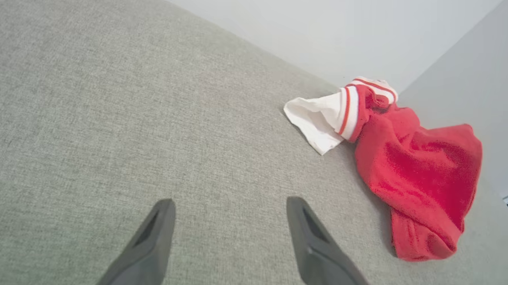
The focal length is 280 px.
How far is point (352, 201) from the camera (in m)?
0.248
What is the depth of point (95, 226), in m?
0.156
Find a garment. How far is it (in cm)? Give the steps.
Pixel: (419, 163)
Edge pixels: (349, 84), (464, 228)
Span in the image = √((464 - 349)² + (228 - 84)²) = 184 px
Physical span ≈ 16.9 cm
Distance from the camera = focal length · physical span / span in the image = 280 · 16.9 / 184 = 25.7 cm
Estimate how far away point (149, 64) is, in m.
0.251
